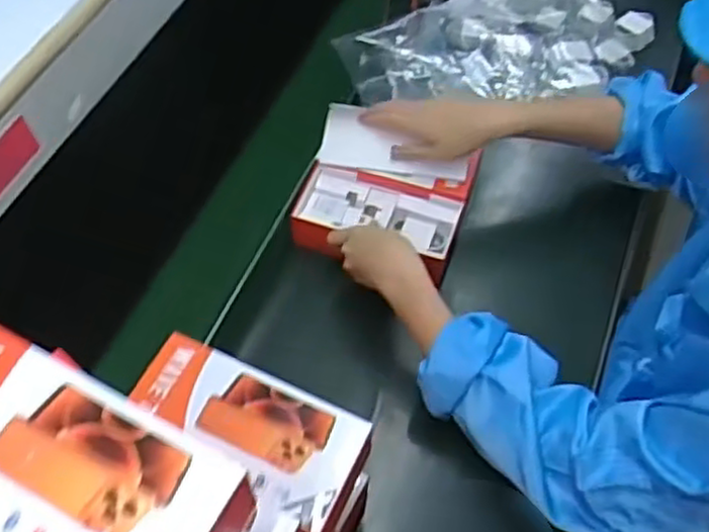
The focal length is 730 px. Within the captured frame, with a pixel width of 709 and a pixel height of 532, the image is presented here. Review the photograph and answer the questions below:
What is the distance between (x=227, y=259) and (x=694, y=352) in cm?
50.2

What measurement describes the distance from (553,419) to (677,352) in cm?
11.9

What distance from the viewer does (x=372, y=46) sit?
40.81 inches

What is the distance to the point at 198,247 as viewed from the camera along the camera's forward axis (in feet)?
2.856

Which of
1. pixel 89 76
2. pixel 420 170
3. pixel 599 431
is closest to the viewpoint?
pixel 89 76

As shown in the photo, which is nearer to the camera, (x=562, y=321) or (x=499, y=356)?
(x=499, y=356)

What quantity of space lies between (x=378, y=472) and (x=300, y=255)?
256 millimetres

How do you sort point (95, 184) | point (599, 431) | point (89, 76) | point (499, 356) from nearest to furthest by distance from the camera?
point (89, 76) < point (599, 431) < point (499, 356) < point (95, 184)

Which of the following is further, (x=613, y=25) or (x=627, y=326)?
(x=613, y=25)

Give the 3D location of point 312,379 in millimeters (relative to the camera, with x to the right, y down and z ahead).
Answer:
(-45, 121, 780)

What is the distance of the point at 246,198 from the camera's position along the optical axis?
0.928 metres

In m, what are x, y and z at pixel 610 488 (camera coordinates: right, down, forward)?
(0.204, 0.177, 0.595)

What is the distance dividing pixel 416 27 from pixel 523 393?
0.594 metres

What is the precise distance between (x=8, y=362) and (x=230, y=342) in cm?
41.3

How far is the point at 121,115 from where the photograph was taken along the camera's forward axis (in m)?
0.781

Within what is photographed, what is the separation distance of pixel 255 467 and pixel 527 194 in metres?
0.569

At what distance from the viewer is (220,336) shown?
2.642 feet

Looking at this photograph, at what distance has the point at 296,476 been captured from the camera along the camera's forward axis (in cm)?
53.2

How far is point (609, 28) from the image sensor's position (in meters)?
1.047

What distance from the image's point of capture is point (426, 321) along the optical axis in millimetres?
696

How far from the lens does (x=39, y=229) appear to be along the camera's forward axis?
748 mm

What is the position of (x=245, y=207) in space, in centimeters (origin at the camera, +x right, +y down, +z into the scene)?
(-13.8, -7.3, 91.9)

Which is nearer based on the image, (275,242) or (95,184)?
(95,184)
